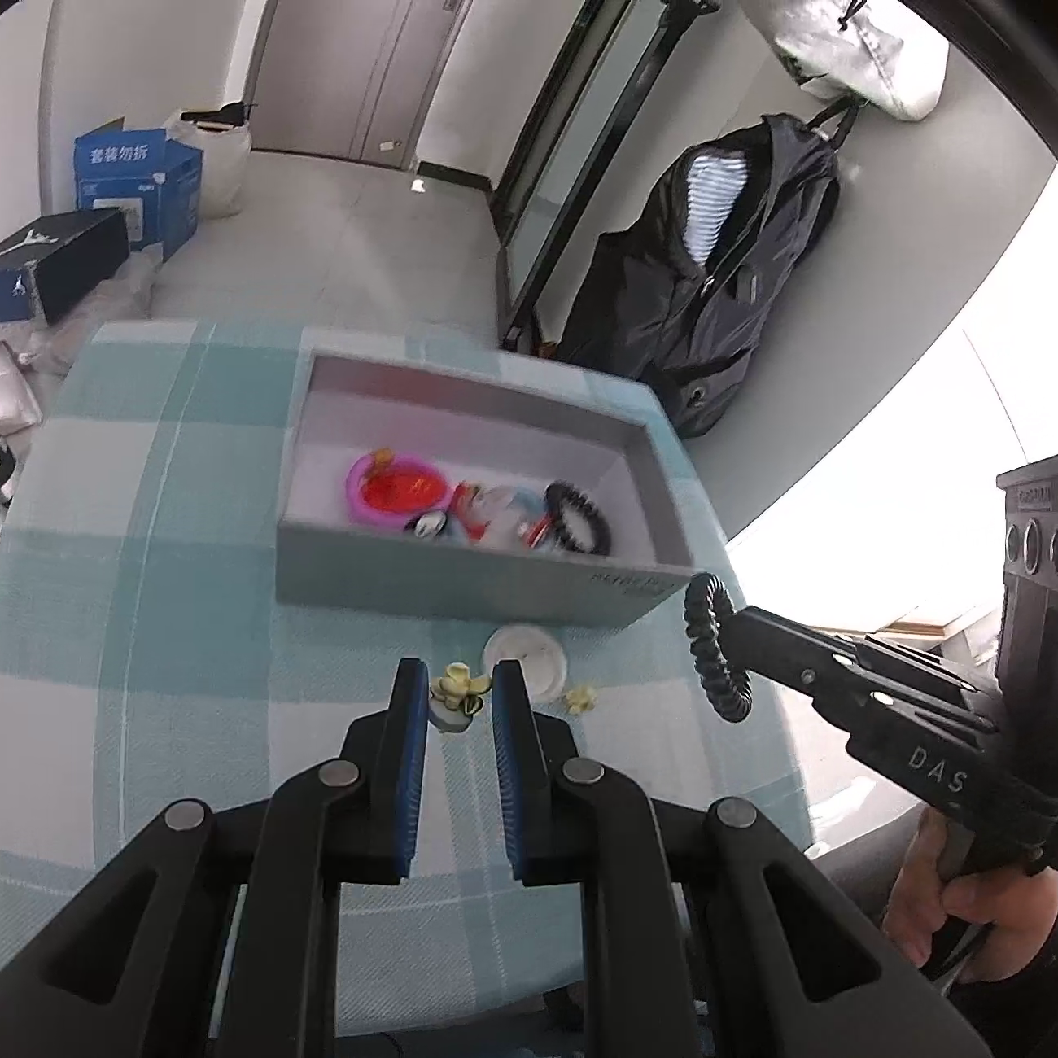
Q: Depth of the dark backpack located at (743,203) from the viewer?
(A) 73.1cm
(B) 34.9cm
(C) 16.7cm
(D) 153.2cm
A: (B) 34.9cm
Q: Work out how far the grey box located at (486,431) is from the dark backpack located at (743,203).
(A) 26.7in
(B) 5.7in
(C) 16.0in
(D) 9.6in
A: (C) 16.0in
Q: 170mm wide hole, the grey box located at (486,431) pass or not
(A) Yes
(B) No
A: (A) Yes
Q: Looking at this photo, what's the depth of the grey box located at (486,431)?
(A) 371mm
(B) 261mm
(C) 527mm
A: (B) 261mm
